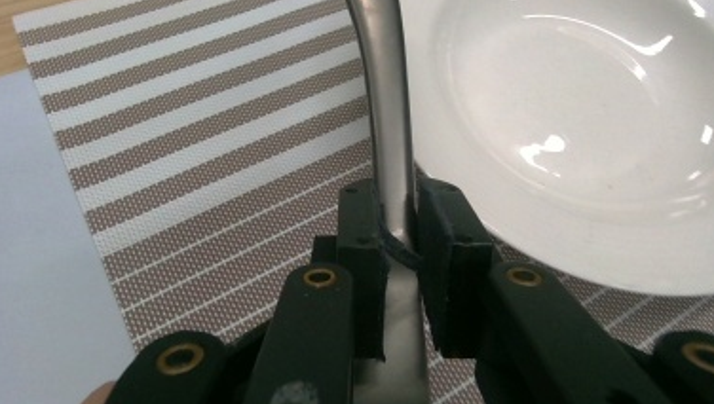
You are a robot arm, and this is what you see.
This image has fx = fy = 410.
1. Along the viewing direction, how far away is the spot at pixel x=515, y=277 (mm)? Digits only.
76
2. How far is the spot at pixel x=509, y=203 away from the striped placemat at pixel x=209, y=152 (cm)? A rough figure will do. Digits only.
13
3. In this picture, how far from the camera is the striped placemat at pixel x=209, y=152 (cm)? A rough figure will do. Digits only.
19
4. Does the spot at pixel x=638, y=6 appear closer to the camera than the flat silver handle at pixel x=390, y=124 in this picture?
No.
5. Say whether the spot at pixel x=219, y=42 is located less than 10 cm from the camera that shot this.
No.
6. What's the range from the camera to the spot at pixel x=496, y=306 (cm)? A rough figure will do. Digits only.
7
